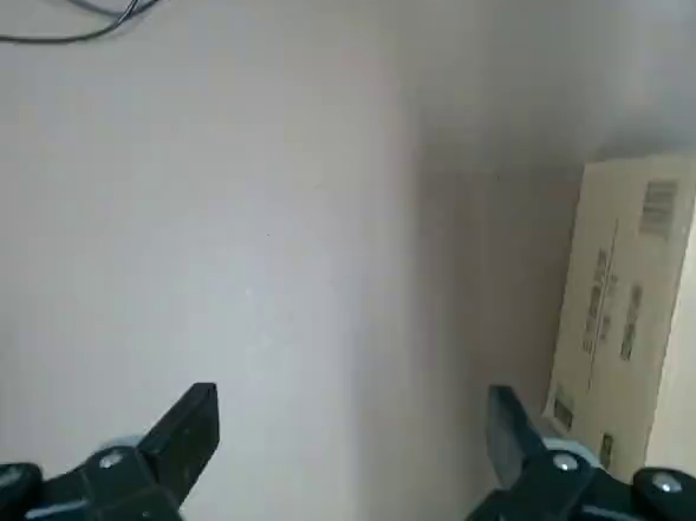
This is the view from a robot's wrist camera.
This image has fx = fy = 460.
**How far must the end effector move forward until its tips are level with the box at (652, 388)?
[A] 17 cm
[B] 12 cm
[C] 25 cm**
C

**For alignment with the box, is a left correction of the hand required?
[A] No
[B] Yes**
A

